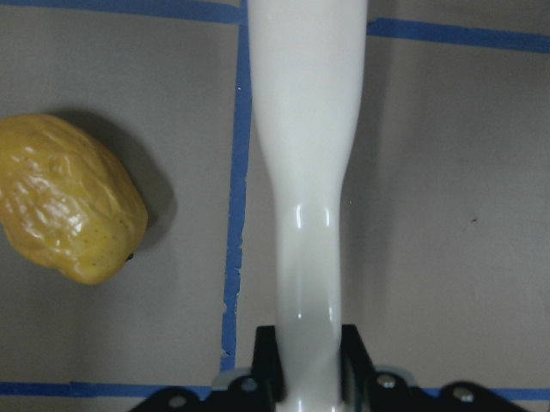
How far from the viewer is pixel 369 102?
0.753 feet

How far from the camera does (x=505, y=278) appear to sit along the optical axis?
0.865 ft

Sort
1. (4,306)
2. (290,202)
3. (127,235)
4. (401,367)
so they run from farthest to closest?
(401,367) → (4,306) → (127,235) → (290,202)

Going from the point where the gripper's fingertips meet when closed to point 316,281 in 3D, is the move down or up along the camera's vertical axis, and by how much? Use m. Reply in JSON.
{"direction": "up", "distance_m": 0.032}

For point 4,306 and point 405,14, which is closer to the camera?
point 405,14

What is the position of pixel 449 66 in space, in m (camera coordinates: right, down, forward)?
(0.100, -0.081, 0.228)

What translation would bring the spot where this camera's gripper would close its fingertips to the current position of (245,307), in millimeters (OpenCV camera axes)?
(-32, 6, 93)

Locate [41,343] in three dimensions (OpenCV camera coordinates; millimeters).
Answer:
(-146, 85, 248)

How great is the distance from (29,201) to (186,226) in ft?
0.272

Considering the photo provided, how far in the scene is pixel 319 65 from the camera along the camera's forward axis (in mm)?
134

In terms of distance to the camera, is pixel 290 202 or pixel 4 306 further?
pixel 4 306

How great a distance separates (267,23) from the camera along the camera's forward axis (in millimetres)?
133

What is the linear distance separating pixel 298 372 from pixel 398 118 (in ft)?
0.516

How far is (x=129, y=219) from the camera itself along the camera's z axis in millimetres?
200

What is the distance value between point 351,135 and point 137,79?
0.433 feet

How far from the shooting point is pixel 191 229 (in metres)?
0.239

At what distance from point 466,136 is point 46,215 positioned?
231 mm

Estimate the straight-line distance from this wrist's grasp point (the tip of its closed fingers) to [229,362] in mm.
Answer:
119

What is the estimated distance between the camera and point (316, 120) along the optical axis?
13.7 cm

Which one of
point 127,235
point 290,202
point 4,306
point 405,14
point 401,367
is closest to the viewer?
point 290,202

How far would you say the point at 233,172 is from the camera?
233 millimetres

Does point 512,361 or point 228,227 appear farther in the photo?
point 512,361

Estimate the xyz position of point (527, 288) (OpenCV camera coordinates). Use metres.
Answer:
(0.168, 0.055, 0.267)

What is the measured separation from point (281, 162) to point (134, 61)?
124 mm

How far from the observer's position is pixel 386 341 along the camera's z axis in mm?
268

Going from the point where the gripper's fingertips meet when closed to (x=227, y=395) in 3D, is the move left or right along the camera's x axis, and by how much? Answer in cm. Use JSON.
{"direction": "left", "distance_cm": 2.6}

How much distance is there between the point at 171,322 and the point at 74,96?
144 millimetres
